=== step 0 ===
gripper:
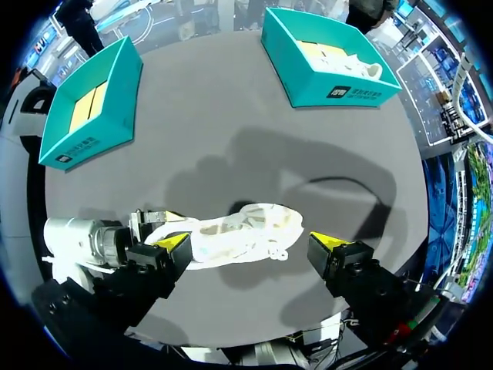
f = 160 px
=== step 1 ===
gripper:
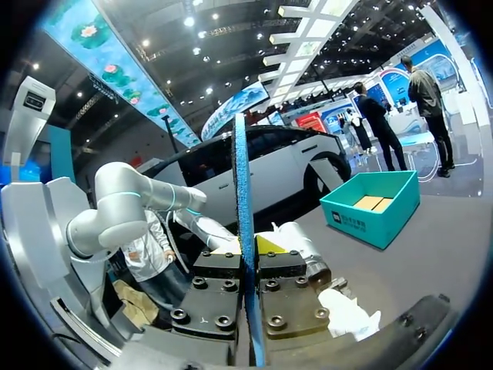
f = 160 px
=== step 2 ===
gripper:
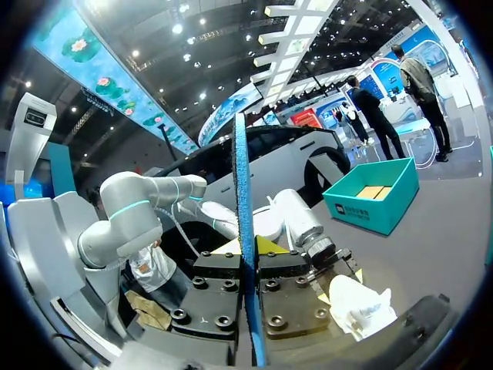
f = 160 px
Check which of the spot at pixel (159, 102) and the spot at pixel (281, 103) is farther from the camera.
the spot at pixel (281, 103)
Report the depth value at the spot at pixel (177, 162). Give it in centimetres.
260.4 cm
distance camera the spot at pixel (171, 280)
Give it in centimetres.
100.1 cm
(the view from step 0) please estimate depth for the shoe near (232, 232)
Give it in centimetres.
23.7 cm
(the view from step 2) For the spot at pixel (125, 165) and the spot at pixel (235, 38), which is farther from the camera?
the spot at pixel (125, 165)
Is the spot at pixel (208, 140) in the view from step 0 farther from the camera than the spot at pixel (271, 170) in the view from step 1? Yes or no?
no
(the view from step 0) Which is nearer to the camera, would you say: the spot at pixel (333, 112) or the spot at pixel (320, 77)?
the spot at pixel (320, 77)
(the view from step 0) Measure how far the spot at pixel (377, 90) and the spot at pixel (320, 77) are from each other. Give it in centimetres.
21.9 cm
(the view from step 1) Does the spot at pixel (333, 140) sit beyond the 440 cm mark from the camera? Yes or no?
no
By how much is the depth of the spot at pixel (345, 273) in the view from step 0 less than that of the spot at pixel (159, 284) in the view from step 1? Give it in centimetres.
89.2 cm
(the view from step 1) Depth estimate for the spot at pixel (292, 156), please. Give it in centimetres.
267.9 cm
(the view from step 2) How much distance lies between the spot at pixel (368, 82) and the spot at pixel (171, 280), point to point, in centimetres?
856.2 cm
